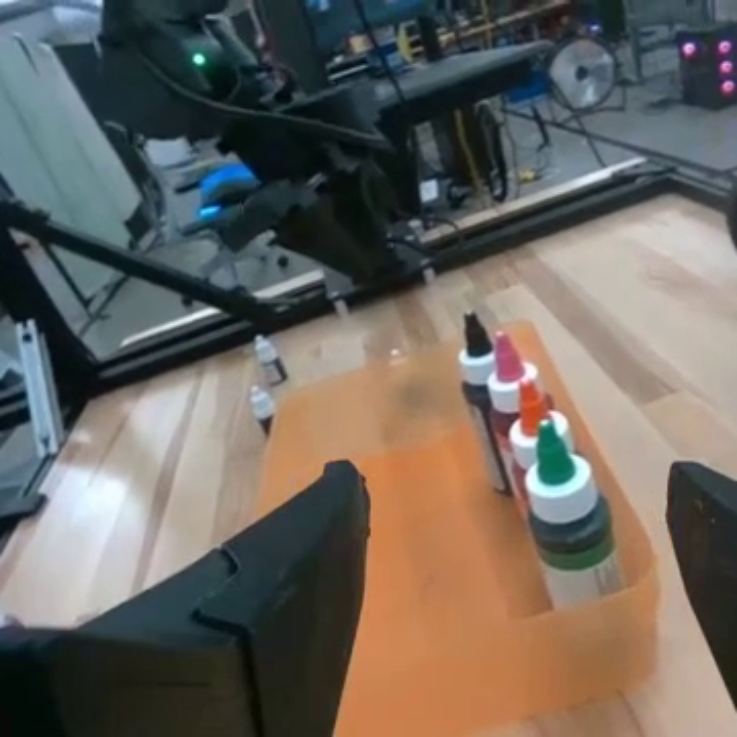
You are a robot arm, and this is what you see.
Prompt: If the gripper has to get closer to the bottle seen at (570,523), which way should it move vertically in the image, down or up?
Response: down

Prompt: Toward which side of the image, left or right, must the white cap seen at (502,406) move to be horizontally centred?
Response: left

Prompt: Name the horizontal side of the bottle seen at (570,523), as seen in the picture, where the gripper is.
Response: left

